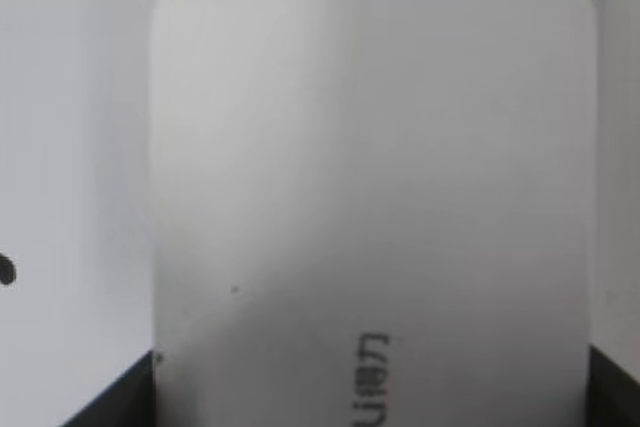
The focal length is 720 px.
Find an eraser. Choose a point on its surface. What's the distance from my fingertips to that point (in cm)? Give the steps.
Where the fingertips would meet: at (367, 391), depth ≈ 12.1 cm
Eraser: at (372, 209), depth ≈ 9.5 cm
Forward = object depth - fingertip depth = 9.5 - 12.1 = -2.6 cm
Right of the fingertips ≈ 0.1 cm
Down from the fingertips ≈ -3.0 cm
Straight-line distance = √(forward² + right² + down²) = √((-2.6)² + 0.1² + (-3.0)²) = 4.0 cm
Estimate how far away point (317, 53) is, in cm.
9.3
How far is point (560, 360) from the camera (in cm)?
9.8
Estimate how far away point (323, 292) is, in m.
0.10
